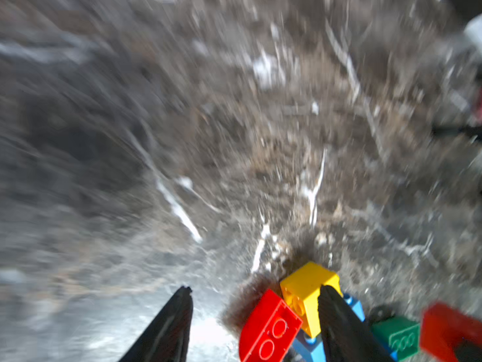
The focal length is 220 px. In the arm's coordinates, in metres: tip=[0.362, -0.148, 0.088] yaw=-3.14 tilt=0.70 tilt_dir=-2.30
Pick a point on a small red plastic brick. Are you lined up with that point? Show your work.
Small red plastic brick: at (273, 324)
Where the gripper would land if lowered vertically: (200, 246)
Offset right in the picture ≈ 0.051 m
Offset up in the picture ≈ -0.056 m
Picture right, in the arm's axes = (cos(yaw), sin(yaw)) = (cos(-3.14), sin(-3.14)) = (-1.000, -0.002)
Picture up, in the arm's axes = (-sin(yaw), cos(yaw)) = (0.002, -1.000)
Move = offset right × picture right + offset up × picture up = 0.051 × (-1.000, -0.002) + (-0.056) × (0.002, -1.000) = (-0.051, 0.056) m
New position = tip + move = (0.362, -0.148) + (-0.051, 0.056) = (0.311, -0.092) m
Length of the move = √((-0.051)² + 0.056²) = 0.076 m
Lined up (within 0.02 m)? 0.076 ≥ 0.02, so no
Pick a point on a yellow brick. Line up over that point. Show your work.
Yellow brick: at (300, 286)
Where the gripper would land if lowered vertically: (200, 246)
Offset right in the picture ≈ 0.080 m
Offset up in the picture ≈ -0.037 m
Picture right, in the arm's axes = (cos(yaw), sin(yaw)) = (cos(-3.14), sin(-3.14)) = (-1.000, -0.002)
Picture up, in the arm's axes = (-sin(yaw), cos(yaw)) = (0.002, -1.000)
Move = offset right × picture right + offset up × picture up = 0.080 × (-1.000, -0.002) + (-0.037) × (0.002, -1.000) = (-0.080, 0.037) m
New position = tip + move = (0.362, -0.148) + (-0.080, 0.037) = (0.282, -0.111) m
Length of the move = √((-0.080)² + 0.037²) = 0.088 m
Lined up to begin with (within 0.02 m)? 0.088 ≥ 0.02, so no
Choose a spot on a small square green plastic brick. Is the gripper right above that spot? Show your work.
Small square green plastic brick: at (398, 331)
Where the gripper would land if lowered vertically: (200, 246)
Offset right in the picture ≈ 0.220 m
Offset up in the picture ≈ -0.113 m
Picture right, in the arm's axes = (cos(yaw), sin(yaw)) = (cos(-3.14), sin(-3.14)) = (-1.000, -0.002)
Picture up, in the arm's axes = (-sin(yaw), cos(yaw)) = (0.002, -1.000)
Move = offset right × picture right + offset up × picture up = 0.220 × (-1.000, -0.002) + (-0.113) × (0.002, -1.000) = (-0.220, 0.113) m
New position = tip + move = (0.362, -0.148) + (-0.220, 0.113) = (0.142, -0.035) m
Length of the move = √((-0.220)² + 0.113²) = 0.247 m
Lined up (within 0.02 m)? 0.247 ≥ 0.02, so no
